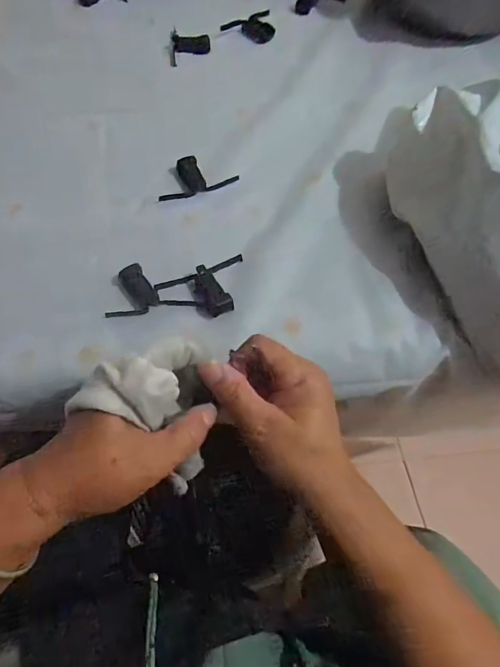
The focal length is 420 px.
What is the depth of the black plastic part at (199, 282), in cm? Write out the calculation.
Endpoints: (154, 285), (242, 260)
Actual span ≈ 7.9 cm
Apparent span = √((242 − 154)² + (285 − 260)²) = 91 px
Distance = focal length × actual span / apparent span = 420 × 7.9 / 91 = 36.5 cm
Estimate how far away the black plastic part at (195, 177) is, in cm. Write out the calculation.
Endpoints: (158, 198), (238, 175)
Actual span ≈ 8.6 cm
Apparent span = √((238 − 158)² + (198 − 175)²) = 83 px
Distance = focal length × actual span / apparent span = 420 × 8.6 / 83 = 43.5 cm
